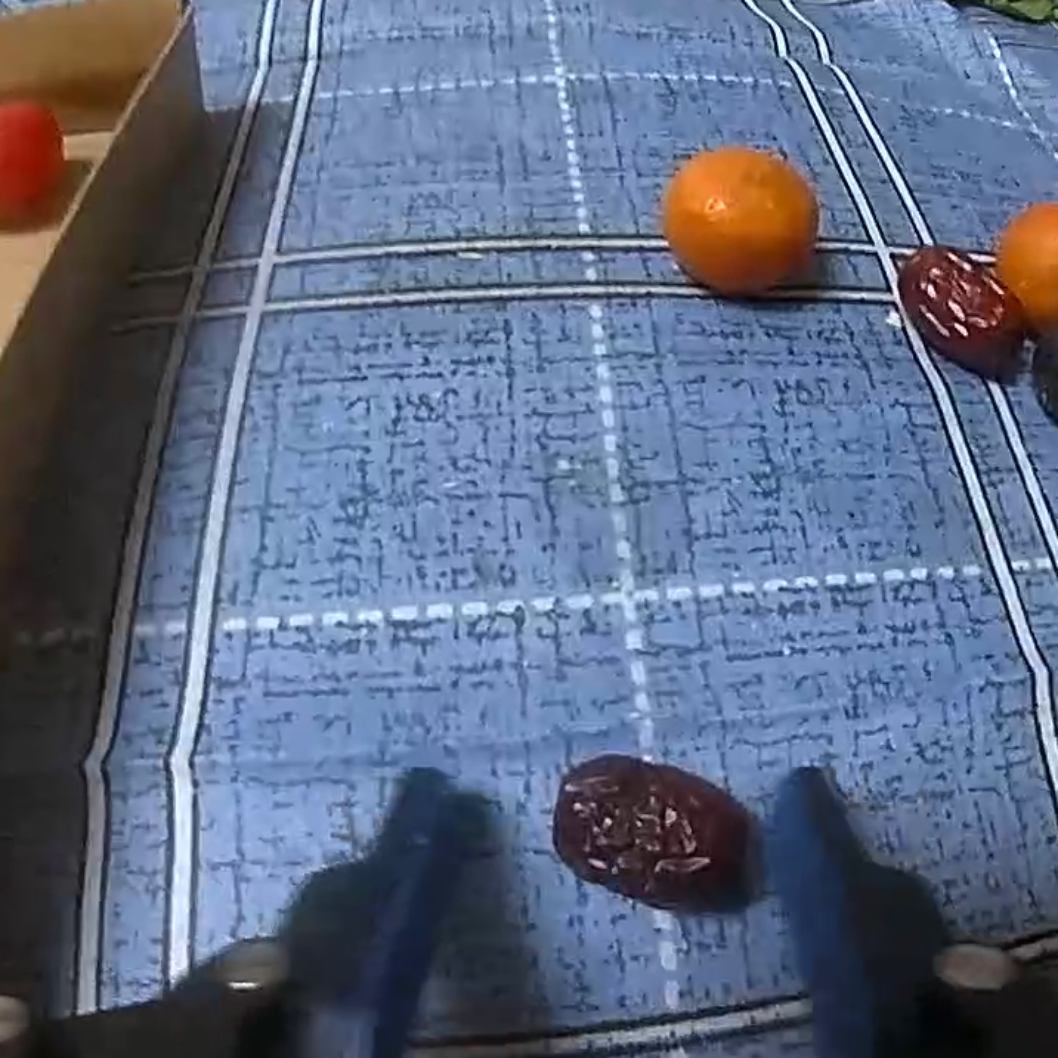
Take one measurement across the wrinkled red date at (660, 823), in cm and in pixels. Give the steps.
Physical size ≈ 1.9 cm
Edges: (641, 903), (675, 767)
Apparent size = √((675 − 641)² + (903 − 767)²) = 140 px
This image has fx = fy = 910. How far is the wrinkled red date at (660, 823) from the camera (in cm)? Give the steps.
Distance from the camera = focal length × physical size / apparent size = 910 × 1.9 / 140 = 12.3 cm
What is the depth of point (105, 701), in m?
0.125
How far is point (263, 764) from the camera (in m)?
0.124
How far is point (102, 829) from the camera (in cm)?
11.5
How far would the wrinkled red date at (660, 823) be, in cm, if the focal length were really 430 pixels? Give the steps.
Distance from the camera = focal length × physical size / apparent size = 430 × 1.9 / 140 = 5.8 cm
